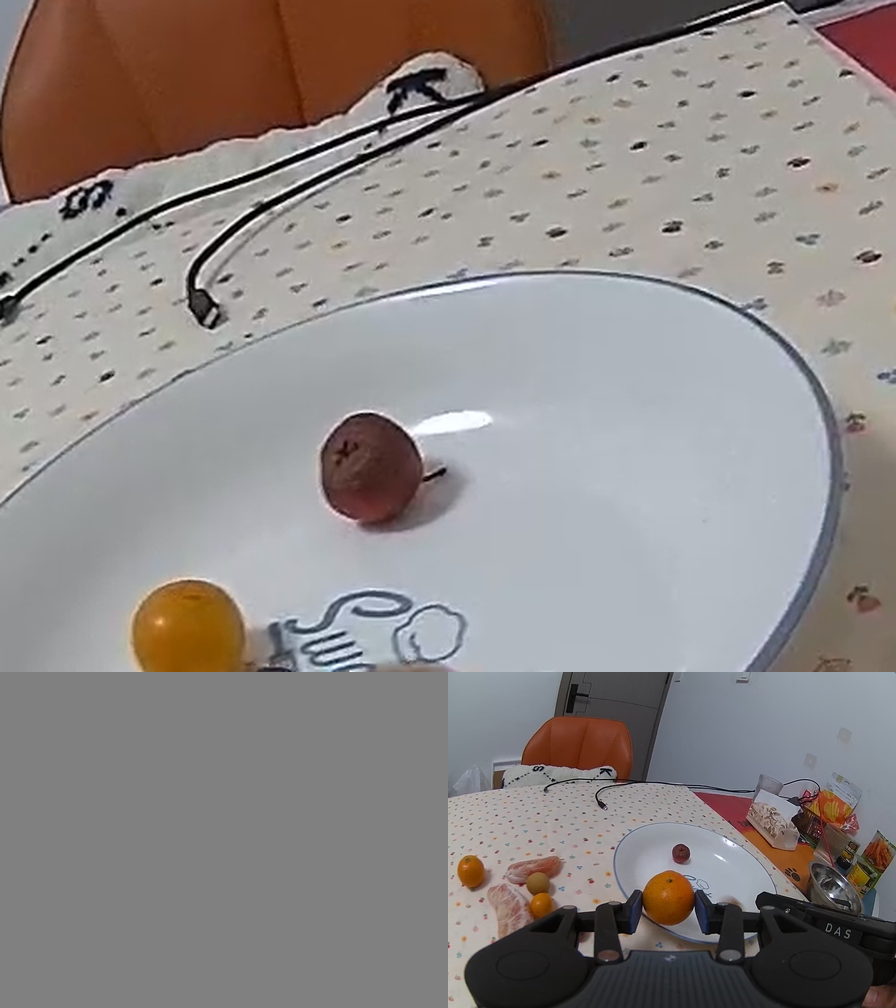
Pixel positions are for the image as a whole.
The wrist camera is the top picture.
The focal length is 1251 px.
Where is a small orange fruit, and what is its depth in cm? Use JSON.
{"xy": [189, 637], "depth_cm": 25.5}
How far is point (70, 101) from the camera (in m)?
0.96
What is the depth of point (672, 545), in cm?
24.4
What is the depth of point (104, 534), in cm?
30.7
